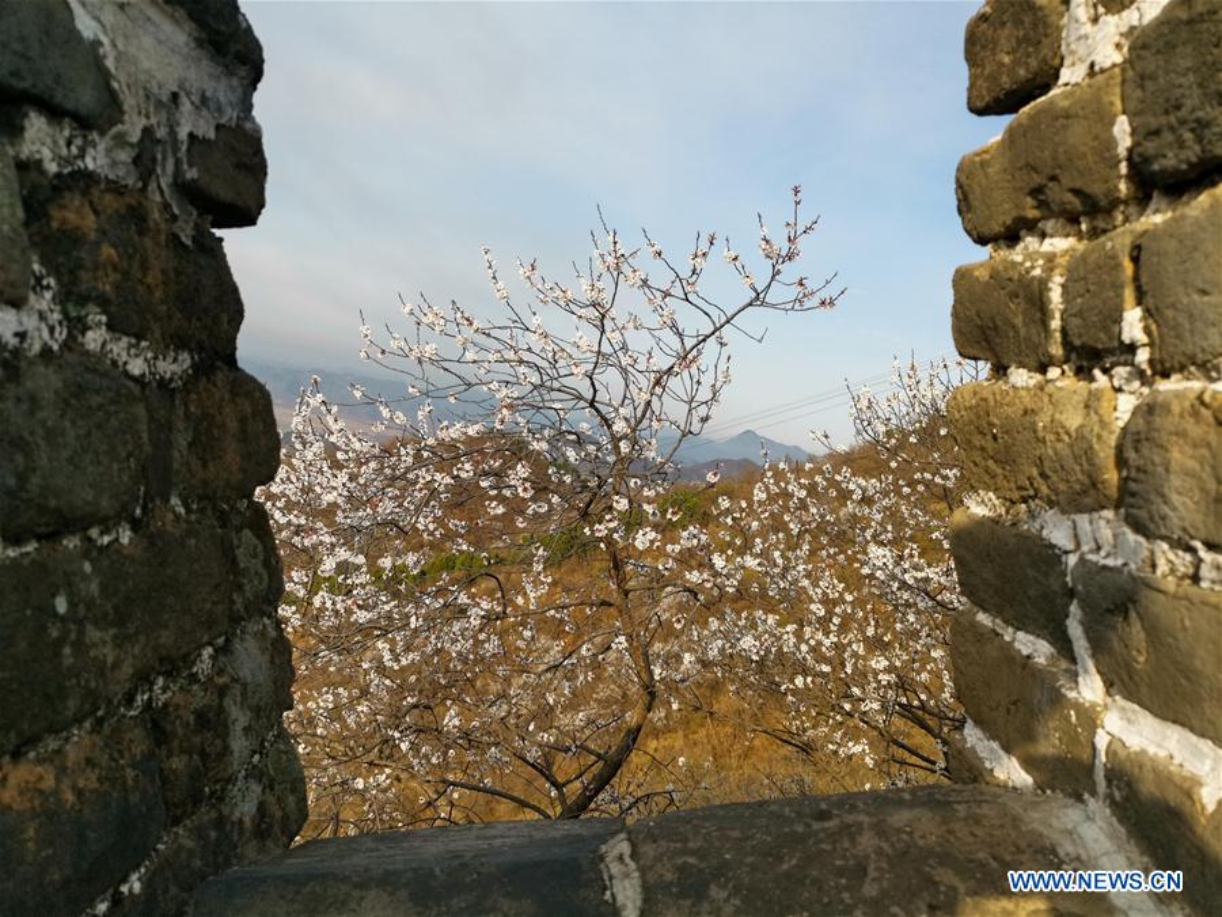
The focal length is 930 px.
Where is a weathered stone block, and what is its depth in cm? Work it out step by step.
Pixel: (132, 262)
Endpoints: (23, 189), (235, 333)
Span in pixels = √((235 − 23)² + (333 − 189)²) = 256 px
Physical span ≈ 33.0 cm
Distance = focal length × physical span ÷ span in pixels = 930 × 33.0 ÷ 256 = 119.9 cm
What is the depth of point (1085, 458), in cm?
133.4
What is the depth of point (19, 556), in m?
0.991
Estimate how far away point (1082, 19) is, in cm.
135.1
